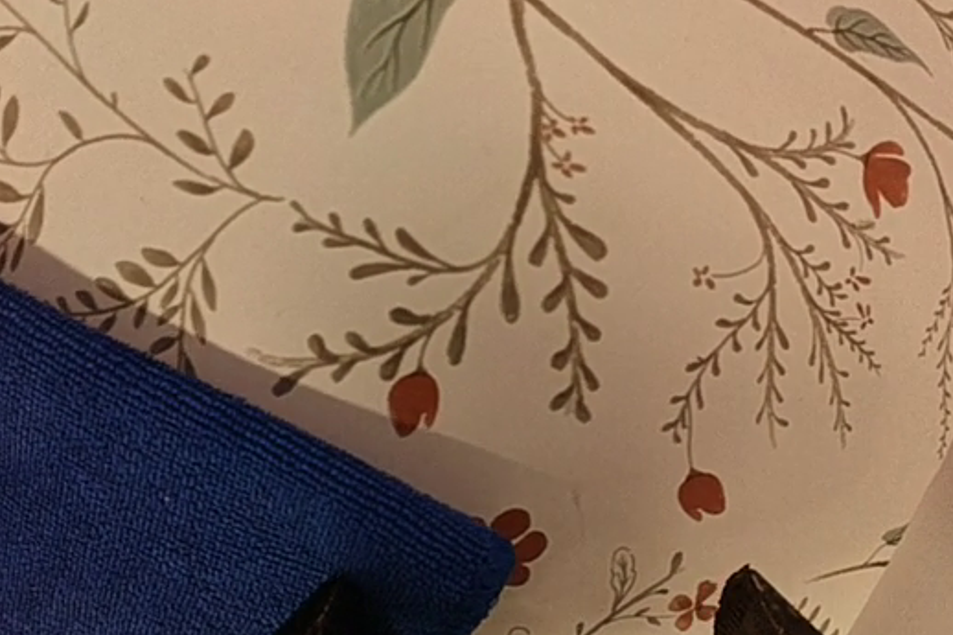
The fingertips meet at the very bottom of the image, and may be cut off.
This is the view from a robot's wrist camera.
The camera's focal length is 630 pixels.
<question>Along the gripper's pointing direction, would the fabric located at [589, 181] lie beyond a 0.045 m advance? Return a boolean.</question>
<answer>false</answer>
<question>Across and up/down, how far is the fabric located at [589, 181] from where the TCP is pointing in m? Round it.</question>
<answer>right: 0.01 m, then up: 0.06 m</answer>
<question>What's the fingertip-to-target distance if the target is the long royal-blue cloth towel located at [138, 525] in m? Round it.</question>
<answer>0.07 m</answer>
